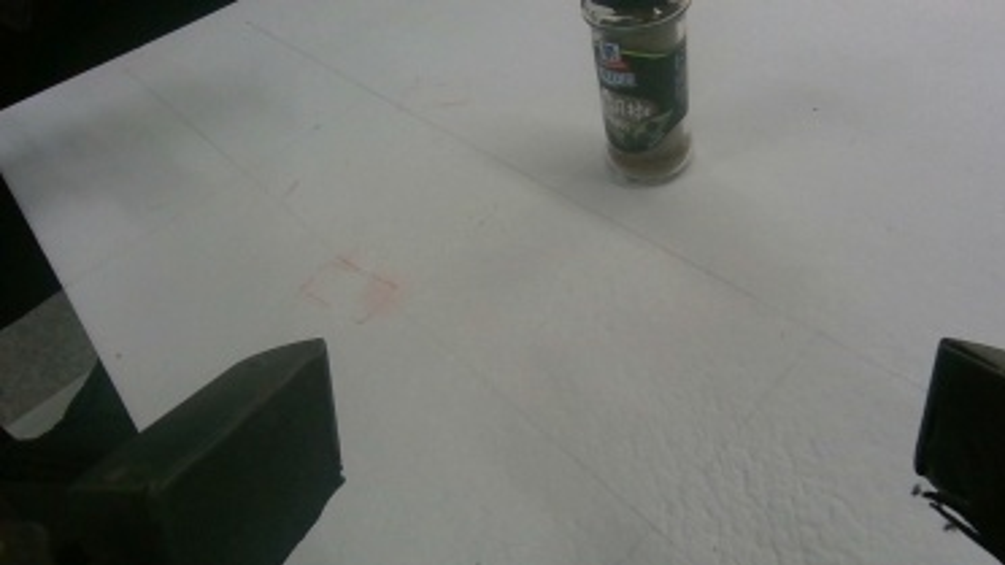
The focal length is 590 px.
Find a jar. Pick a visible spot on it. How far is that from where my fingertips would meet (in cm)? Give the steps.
Where the fingertips would meet: pixel (618, 358), depth ≈ 11.2 cm
Jar: pixel (647, 93), depth ≈ 23.7 cm
Forward = object depth − fingertip depth = 23.7 − 11.2 = 12.5 cm
Right of the fingertips ≈ 2.2 cm
Down from the fingertips ≈ -10.0 cm
Distance = √(forward² + right² + down²) = √(12.5² + 2.2² + (-10.0)²) = 16.2 cm
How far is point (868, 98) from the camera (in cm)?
28.5
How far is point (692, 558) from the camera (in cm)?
17.3
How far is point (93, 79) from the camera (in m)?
0.439
